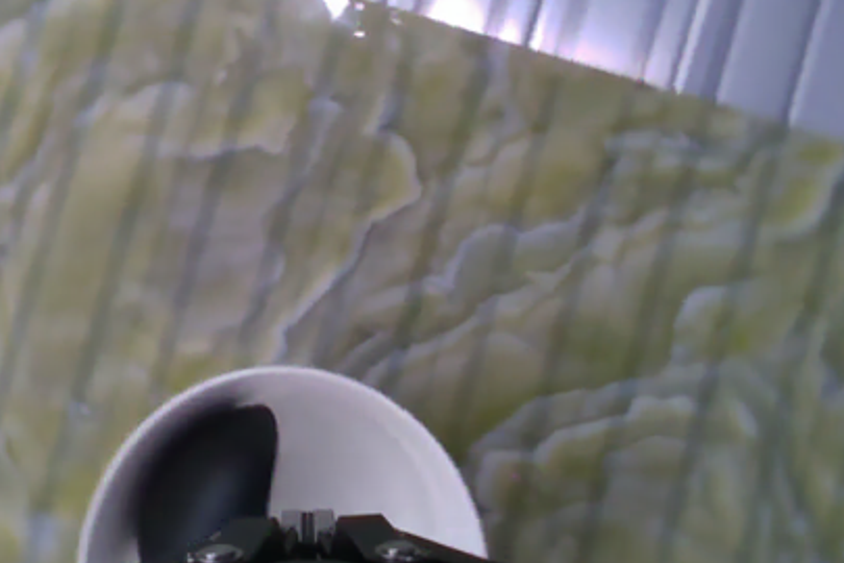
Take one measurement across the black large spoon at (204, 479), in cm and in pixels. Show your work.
Real size ≈ 7.3 cm
Edge pixels: (136, 511), (276, 446)
Size in the image = √((276 − 136)² + (511 − 446)²) = 154 px
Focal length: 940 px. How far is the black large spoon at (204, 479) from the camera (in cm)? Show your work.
Depth = focal length × real size ÷ size in the image = 940 × 7.3 ÷ 154 = 44.6 cm
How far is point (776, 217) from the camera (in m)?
0.489
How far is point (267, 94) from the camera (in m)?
0.508
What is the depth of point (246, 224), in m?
0.505
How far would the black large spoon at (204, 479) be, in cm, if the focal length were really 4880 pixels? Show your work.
Depth = focal length × real size ÷ size in the image = 4880 × 7.3 ÷ 154 = 231.3 cm
